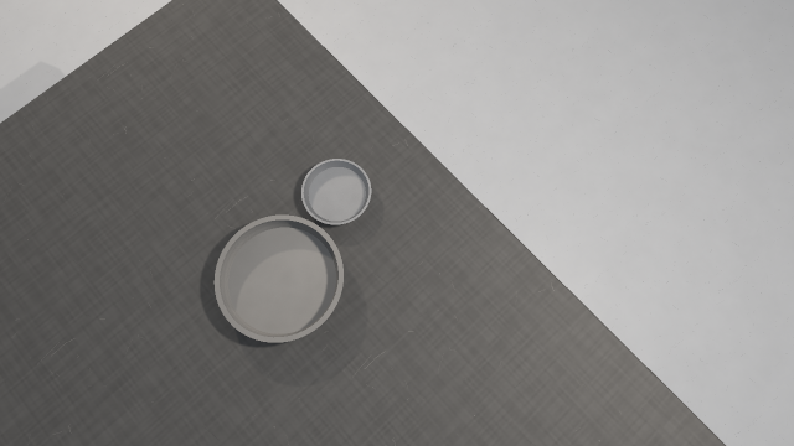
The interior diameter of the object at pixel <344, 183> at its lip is 6.5 cm.
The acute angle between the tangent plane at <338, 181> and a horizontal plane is 0°.
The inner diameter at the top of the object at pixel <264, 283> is 11.1 cm.
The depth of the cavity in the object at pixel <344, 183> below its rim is 0.8 cm.
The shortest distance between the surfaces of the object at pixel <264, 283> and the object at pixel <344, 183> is 0.7 cm.
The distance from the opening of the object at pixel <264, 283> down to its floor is 1.5 cm.
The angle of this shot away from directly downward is 15°.
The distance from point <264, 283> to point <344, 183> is 12.5 cm.
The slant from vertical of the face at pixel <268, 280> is 90°.
